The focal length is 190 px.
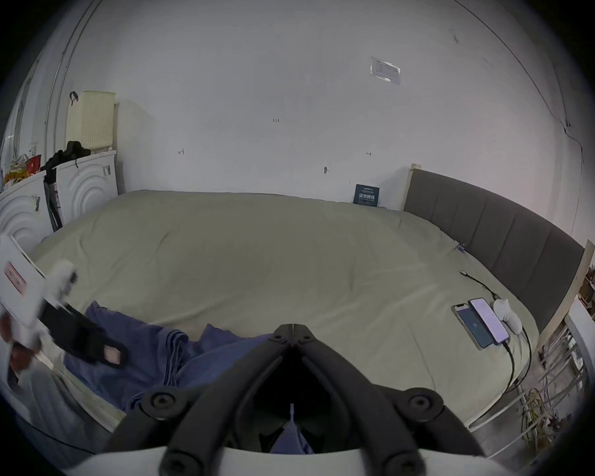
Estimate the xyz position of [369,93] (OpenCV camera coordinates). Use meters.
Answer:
(0.463, -0.929, 0.911)

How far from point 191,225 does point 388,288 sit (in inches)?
24.97

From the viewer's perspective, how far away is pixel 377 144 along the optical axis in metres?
1.063

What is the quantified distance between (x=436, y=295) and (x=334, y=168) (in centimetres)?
96.5

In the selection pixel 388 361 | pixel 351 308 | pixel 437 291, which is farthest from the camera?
pixel 437 291

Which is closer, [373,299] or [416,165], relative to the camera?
[373,299]

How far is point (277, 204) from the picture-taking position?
926mm

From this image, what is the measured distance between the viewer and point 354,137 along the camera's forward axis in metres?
1.045

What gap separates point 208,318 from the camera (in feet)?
0.910

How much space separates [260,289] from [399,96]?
1417mm

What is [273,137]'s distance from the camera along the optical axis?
103.8cm

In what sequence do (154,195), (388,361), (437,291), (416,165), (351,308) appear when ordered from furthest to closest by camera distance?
(416,165)
(154,195)
(437,291)
(351,308)
(388,361)

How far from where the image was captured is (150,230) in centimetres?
51.5

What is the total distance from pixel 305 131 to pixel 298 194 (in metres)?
0.405

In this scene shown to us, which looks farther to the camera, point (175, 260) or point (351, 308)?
point (175, 260)

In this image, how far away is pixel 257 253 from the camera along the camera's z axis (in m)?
0.477

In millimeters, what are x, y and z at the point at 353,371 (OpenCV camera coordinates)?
(22, 53, 59)

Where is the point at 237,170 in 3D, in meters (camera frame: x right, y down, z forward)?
(-0.382, -0.433, 1.116)

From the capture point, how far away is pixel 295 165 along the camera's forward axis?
1.122 metres

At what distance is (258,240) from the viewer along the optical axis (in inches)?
21.35

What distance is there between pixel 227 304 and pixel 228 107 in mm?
1169

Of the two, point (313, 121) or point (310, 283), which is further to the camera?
point (313, 121)

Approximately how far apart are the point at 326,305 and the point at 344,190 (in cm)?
99.7
